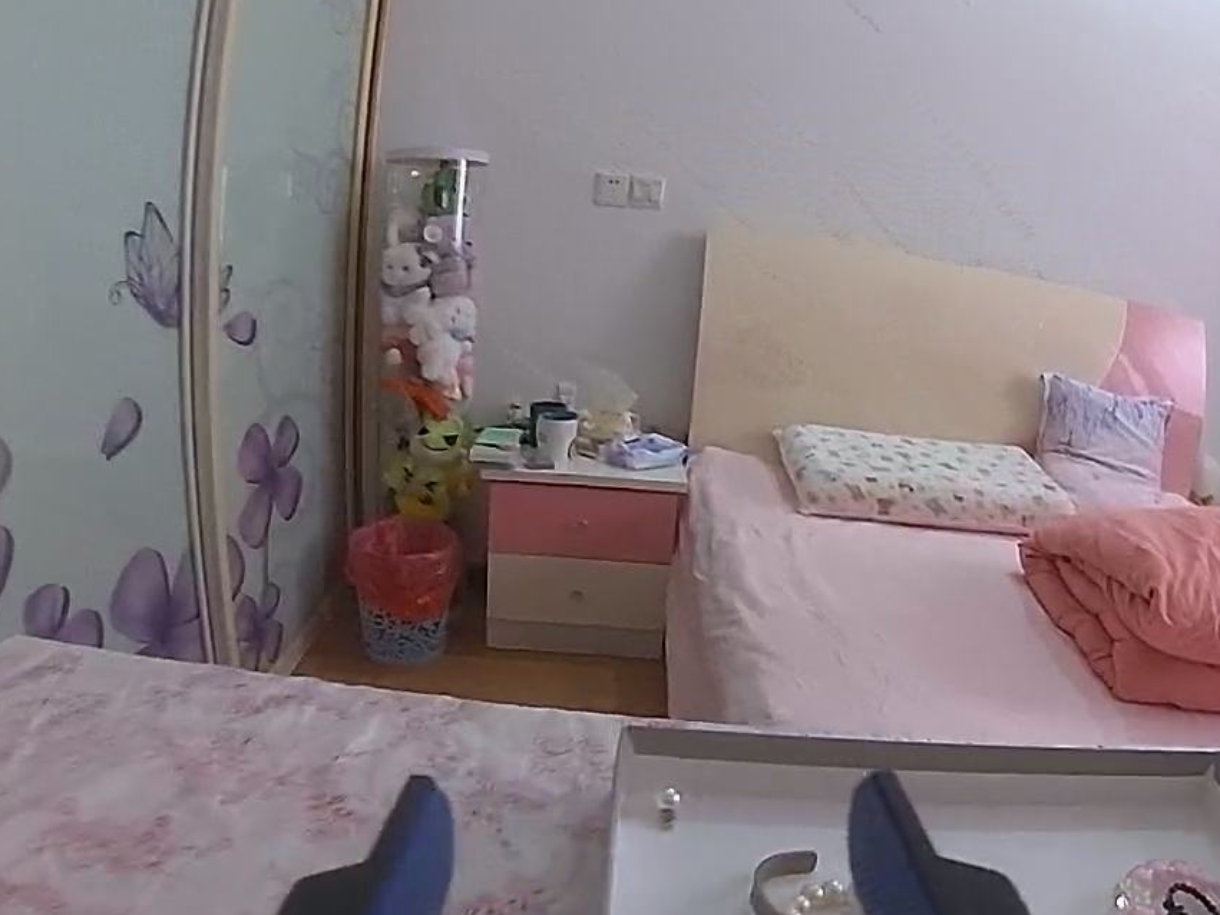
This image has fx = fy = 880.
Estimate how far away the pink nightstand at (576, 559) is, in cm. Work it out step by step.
Real size: about 46.1 cm
Edges: (569, 651), (584, 459)
Apparent size = sqrt((584 - 569)^2 + (651 - 459)^2) = 193 px
Depth = focal length * real size / apparent size = 880 * 46.1 / 193 = 210.2 cm
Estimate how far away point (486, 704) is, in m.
0.466
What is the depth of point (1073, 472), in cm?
205.9
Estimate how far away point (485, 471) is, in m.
1.938
